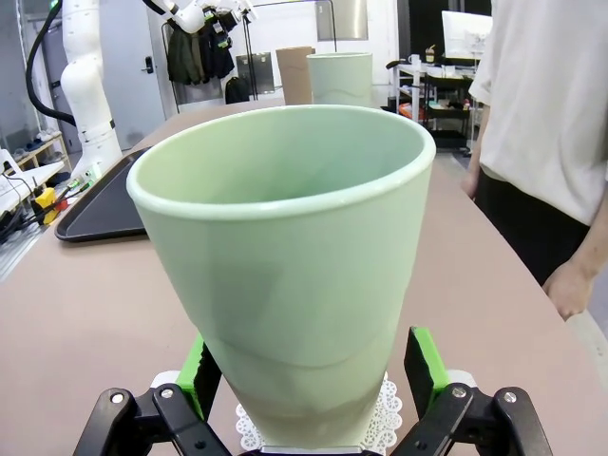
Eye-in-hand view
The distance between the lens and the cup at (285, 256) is 2 inches.
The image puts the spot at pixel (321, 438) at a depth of 4 inches.
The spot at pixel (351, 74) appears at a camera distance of 15 inches.
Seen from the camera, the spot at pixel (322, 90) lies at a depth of 16 inches.
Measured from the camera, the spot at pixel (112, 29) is 120 inches away.
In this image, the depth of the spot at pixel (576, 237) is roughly 16 inches.
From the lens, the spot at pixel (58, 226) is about 15 inches away.
